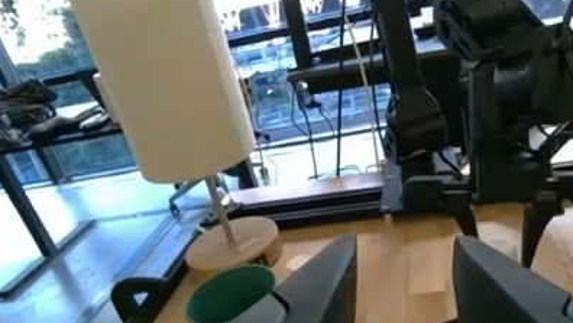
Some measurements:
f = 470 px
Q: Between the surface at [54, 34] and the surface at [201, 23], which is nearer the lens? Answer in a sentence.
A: The surface at [201, 23] is the nearer one.
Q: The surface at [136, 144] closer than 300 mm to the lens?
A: No.
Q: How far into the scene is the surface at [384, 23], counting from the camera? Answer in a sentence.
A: Its depth is about 620 mm.
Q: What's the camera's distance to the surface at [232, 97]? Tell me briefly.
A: Maybe 608 mm.
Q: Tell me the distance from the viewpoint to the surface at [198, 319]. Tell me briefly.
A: Roughly 439 mm from the viewpoint.
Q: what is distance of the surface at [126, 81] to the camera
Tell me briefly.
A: About 582 mm.
